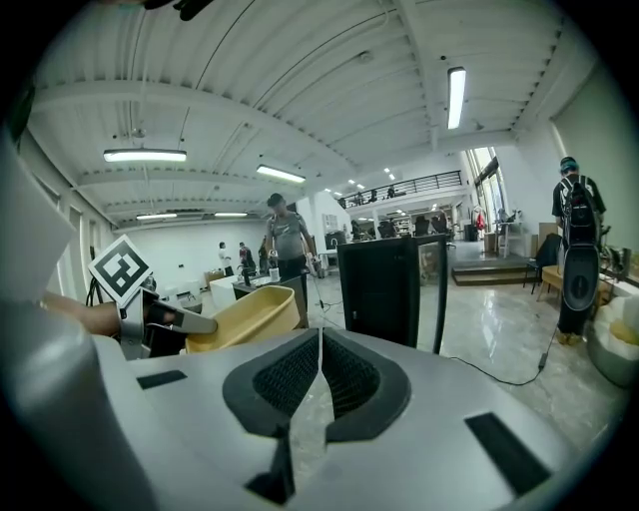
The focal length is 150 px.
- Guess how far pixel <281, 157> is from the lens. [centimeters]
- around 264.7 centimeters
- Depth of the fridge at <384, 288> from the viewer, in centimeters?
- around 80.2 centimeters
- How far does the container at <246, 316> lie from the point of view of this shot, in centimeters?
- around 25.2 centimeters
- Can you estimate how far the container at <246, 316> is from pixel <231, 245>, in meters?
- around 5.844 meters
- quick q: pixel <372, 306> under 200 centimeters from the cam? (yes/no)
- yes
